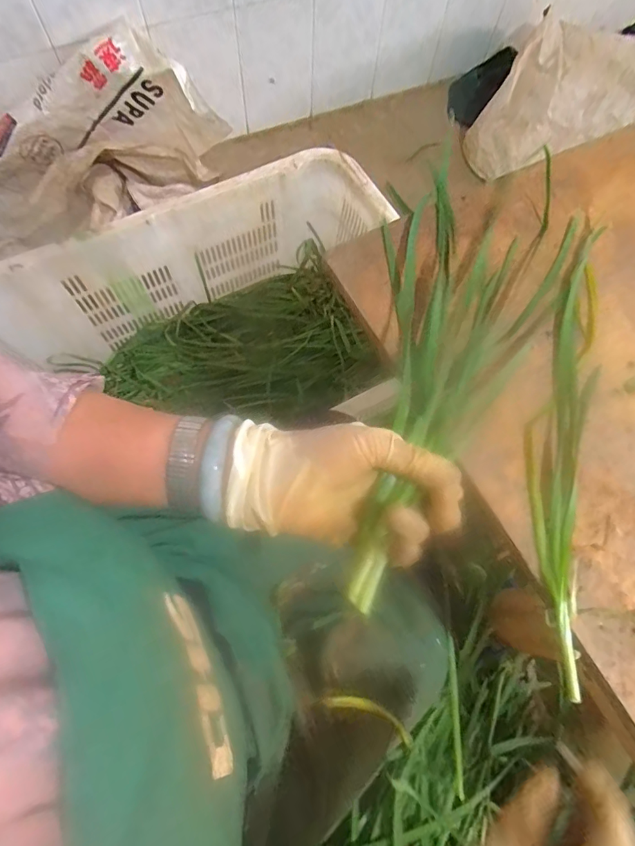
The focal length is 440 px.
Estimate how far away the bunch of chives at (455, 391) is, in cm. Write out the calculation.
Edges: (578, 223), (349, 601)
Real size ≈ 33.9 cm
Apparent size = √((578 - 349)² + (601 - 223)²) = 442 px
Depth = focal length × real size / apparent size = 440 × 33.9 / 442 = 33.7 cm
